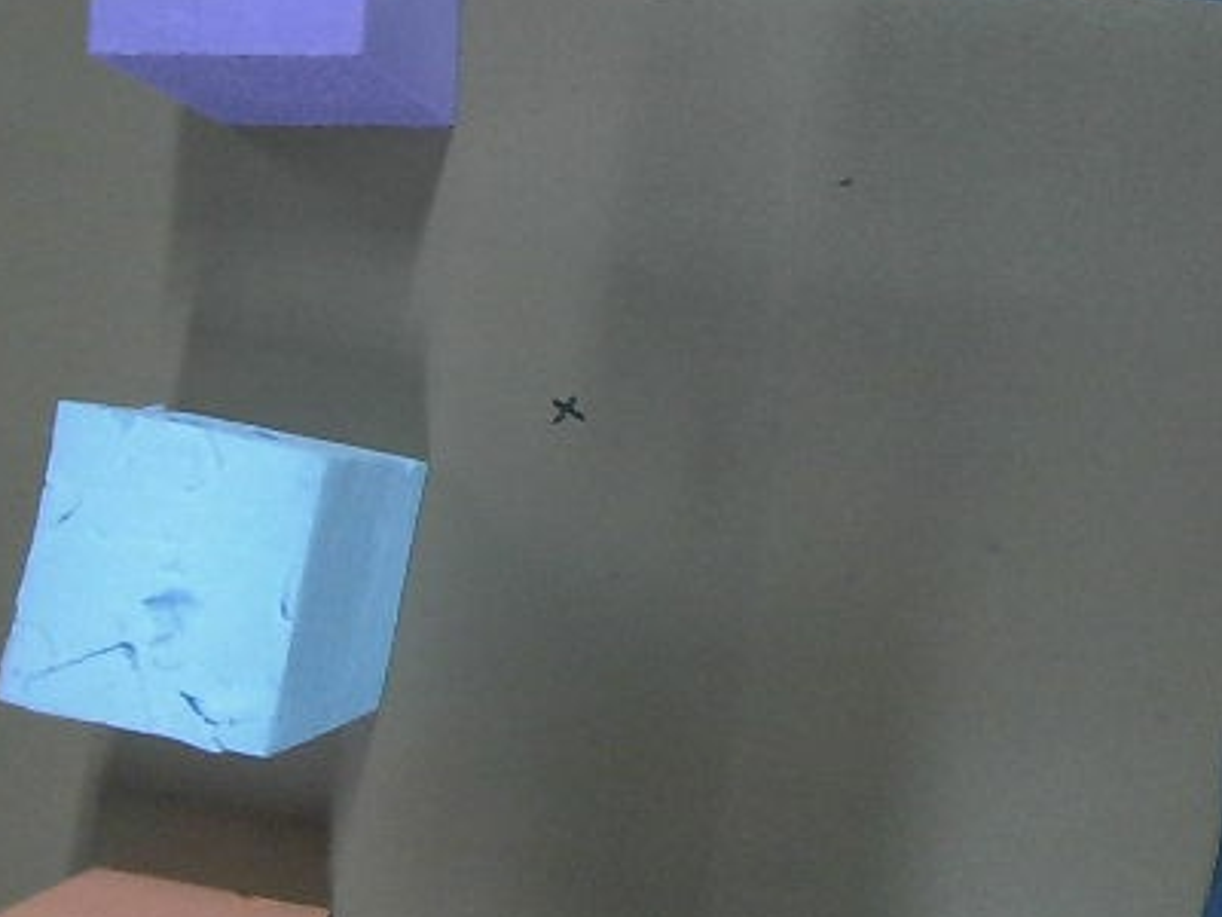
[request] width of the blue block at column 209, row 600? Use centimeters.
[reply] 7.9 centimeters or so.
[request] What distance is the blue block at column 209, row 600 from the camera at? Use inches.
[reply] About 11.1 inches from the camera.
